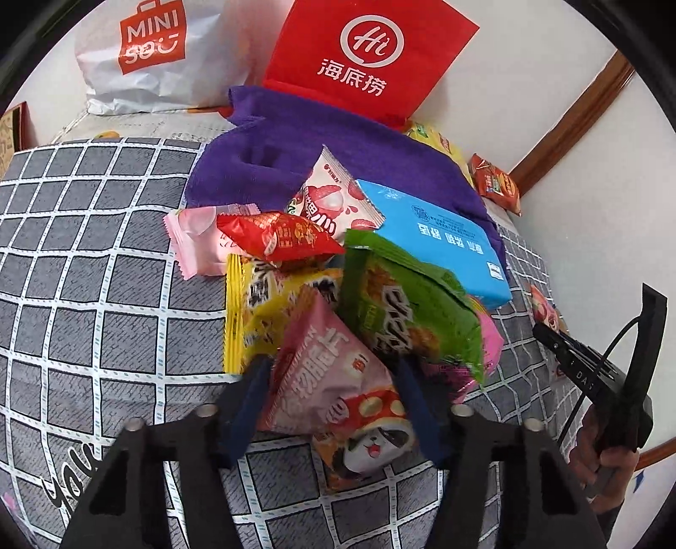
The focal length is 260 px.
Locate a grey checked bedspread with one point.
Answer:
(105, 295)

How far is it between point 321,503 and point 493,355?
0.441 ft

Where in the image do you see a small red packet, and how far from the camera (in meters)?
[278,236], 0.121 meters

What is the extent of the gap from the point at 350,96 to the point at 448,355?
0.359 metres

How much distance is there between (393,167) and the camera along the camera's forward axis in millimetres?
321

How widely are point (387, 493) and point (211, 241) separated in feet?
0.622

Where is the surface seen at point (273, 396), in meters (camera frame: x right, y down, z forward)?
(-0.026, 0.045, 0.105)

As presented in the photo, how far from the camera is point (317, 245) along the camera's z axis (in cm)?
13.1

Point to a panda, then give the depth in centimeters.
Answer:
(329,371), 9.5 centimeters

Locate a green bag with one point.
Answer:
[406,304]

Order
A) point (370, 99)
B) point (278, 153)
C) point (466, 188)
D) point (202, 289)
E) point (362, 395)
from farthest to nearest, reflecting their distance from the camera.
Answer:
point (466, 188), point (370, 99), point (278, 153), point (202, 289), point (362, 395)

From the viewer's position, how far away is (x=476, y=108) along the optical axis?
1.299ft

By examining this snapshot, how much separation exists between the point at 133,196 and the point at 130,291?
84 mm

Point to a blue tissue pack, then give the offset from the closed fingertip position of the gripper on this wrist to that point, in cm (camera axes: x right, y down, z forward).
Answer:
(440, 240), offset (7.6, -7.3, 4.2)

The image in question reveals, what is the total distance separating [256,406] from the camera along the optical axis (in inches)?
3.37

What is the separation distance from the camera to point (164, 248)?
5.69 inches

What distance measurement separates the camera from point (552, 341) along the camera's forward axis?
18.7 cm

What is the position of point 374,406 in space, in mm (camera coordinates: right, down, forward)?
(16, 43, 92)

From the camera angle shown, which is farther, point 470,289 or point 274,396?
point 470,289

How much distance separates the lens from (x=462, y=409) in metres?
0.072

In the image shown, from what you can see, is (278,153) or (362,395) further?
(278,153)

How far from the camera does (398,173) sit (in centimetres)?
31.9

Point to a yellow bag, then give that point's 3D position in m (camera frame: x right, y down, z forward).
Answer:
(258, 313), at (-0.035, 0.009, 0.118)
